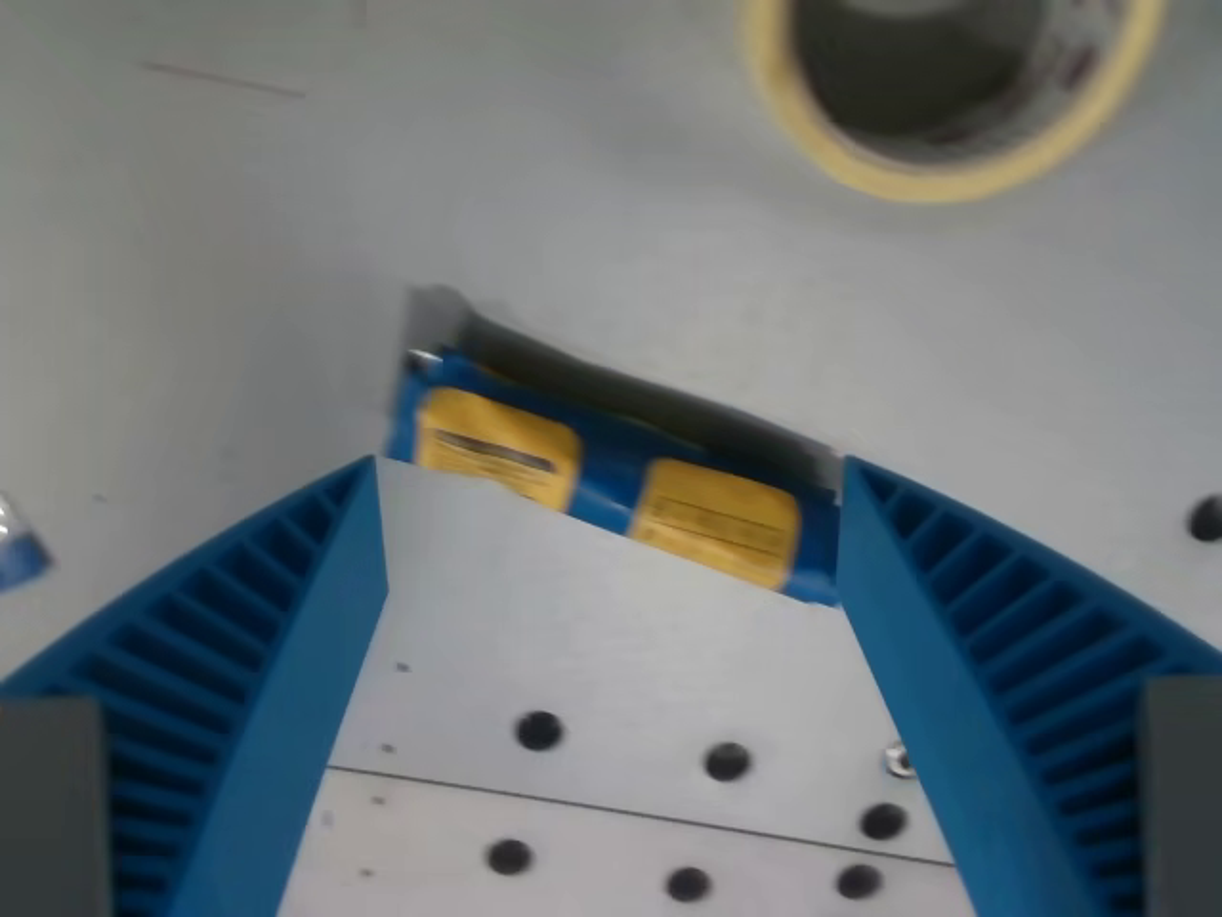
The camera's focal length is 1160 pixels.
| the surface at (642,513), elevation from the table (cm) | 3.5 |
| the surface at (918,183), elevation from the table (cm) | 5.1 |
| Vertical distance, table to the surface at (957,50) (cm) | 0.0 |
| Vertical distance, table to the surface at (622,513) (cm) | 3.4 |
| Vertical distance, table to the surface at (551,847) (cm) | 0.0 |
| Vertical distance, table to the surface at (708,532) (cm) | 3.4 |
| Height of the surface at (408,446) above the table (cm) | 2.4 |
